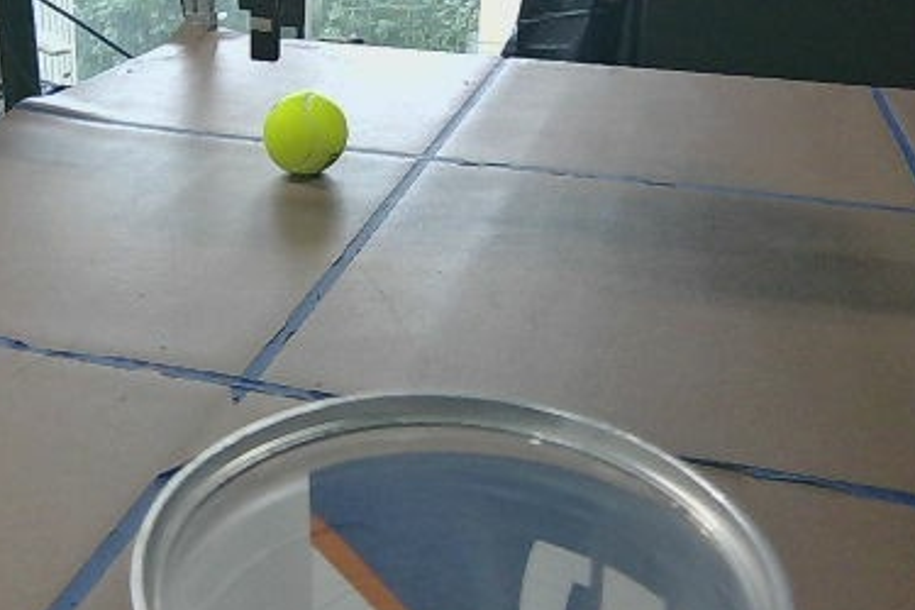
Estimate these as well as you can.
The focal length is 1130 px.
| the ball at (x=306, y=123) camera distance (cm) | 88.7 |
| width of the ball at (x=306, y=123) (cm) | 6.8 |
